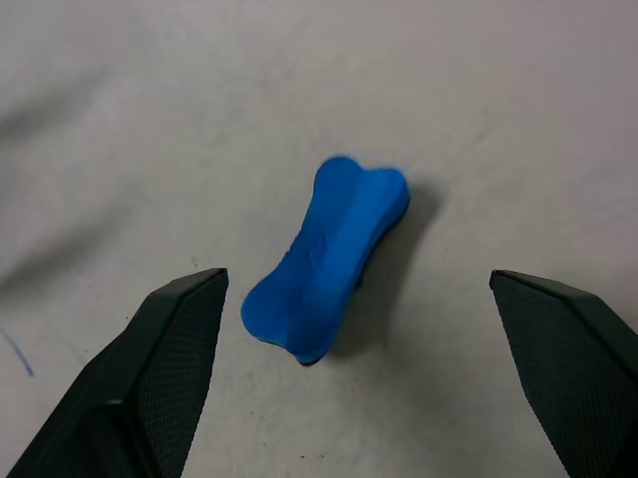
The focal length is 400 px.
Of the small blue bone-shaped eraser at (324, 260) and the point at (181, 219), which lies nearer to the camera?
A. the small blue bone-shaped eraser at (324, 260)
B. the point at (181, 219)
A. the small blue bone-shaped eraser at (324, 260)

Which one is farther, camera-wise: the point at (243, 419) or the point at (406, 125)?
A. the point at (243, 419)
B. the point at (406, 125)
B. the point at (406, 125)

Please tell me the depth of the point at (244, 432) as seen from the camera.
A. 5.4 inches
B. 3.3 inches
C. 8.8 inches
A. 5.4 inches

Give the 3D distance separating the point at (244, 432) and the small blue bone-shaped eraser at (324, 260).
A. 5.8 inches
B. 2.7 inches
B. 2.7 inches

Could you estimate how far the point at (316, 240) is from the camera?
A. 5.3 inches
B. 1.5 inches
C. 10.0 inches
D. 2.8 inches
A. 5.3 inches

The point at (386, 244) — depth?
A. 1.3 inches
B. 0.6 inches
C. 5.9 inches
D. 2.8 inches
C. 5.9 inches

